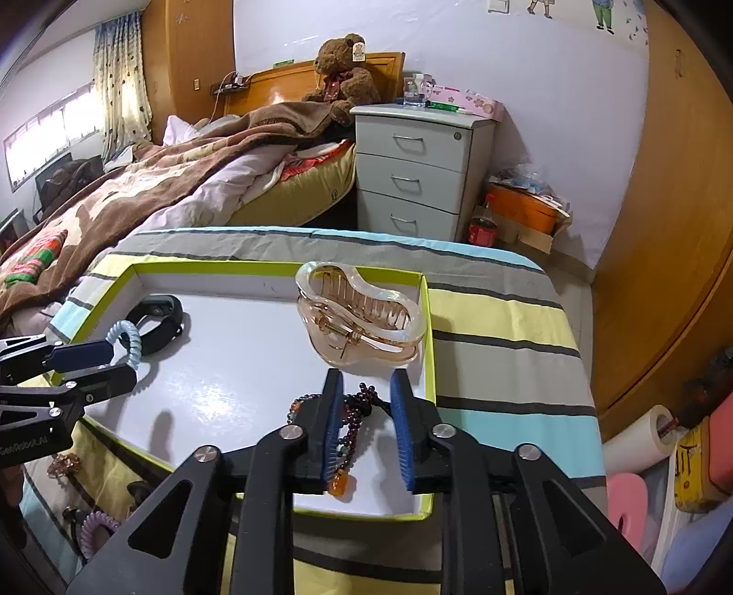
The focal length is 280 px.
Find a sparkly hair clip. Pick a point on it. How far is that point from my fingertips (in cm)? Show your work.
Where the fingertips would meet: pixel (367, 385), depth: about 12.9 cm
Sparkly hair clip: pixel (352, 319), depth: about 16.0 cm
Ahead = object depth - fingertip depth = 16.0 - 12.9 = 3.1 cm
Right of the fingertips: about -0.8 cm
Down from the fingertips: about -3.0 cm
Straight-line distance = sqrt(ahead^2 + right^2 + down^2) = sqrt(3.1^2 + (-0.8)^2 + (-3.0)^2) = 4.4 cm
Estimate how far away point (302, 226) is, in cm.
92.8
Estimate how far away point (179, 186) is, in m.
0.636
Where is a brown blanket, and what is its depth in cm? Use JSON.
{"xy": [306, 118], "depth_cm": 87.8}
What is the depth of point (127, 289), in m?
0.204
